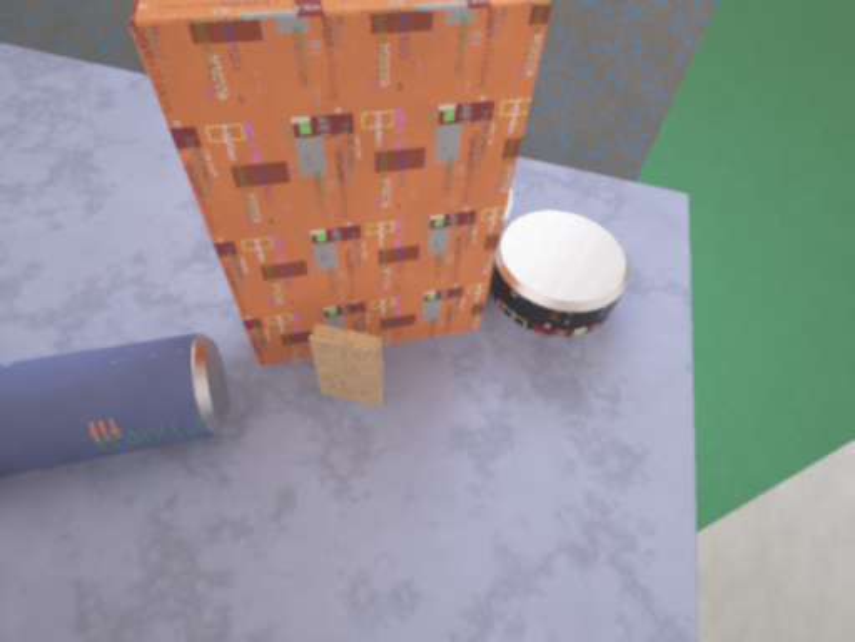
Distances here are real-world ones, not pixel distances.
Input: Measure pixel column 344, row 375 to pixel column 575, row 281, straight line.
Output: About 15 cm.
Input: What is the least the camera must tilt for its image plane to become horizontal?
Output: About 37°.
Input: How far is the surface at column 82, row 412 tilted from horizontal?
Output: About 39°.
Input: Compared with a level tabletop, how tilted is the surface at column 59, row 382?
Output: About 5°.
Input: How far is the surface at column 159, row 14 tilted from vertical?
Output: About 88°.
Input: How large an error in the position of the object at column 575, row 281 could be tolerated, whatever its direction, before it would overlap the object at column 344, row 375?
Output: About 9 cm.
